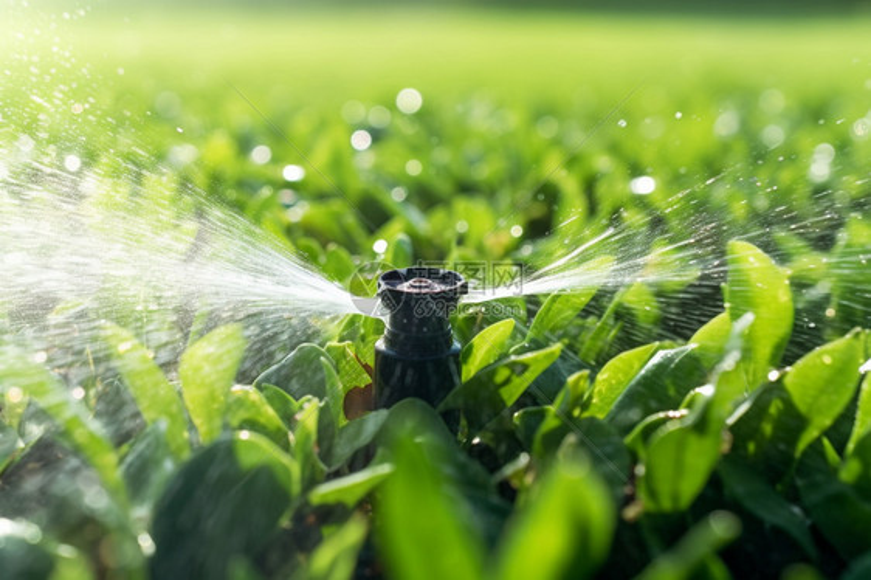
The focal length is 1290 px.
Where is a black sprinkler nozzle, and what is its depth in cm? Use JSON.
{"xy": [417, 335], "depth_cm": 67.0}
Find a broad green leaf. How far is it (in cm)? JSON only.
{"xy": [763, 304], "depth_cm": 69.7}
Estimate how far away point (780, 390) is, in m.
0.622
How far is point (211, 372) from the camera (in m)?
0.630
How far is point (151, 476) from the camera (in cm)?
59.1
